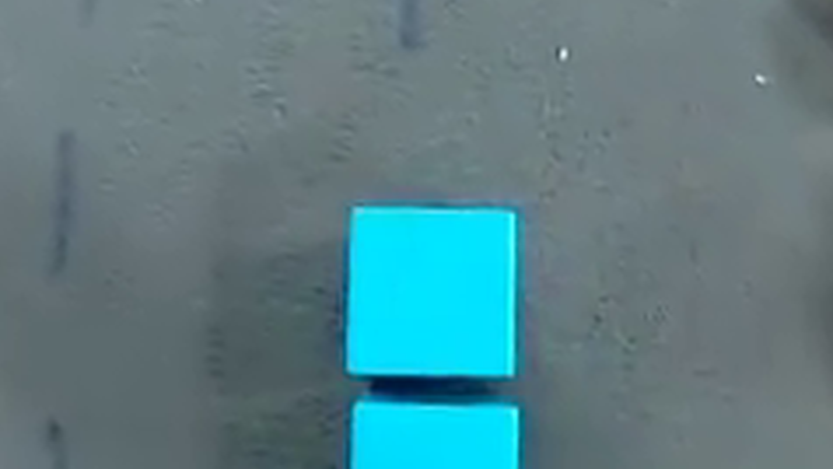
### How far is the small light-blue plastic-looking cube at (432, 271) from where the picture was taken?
13.0 centimeters, roughly.

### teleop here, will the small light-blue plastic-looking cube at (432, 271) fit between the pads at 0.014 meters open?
no

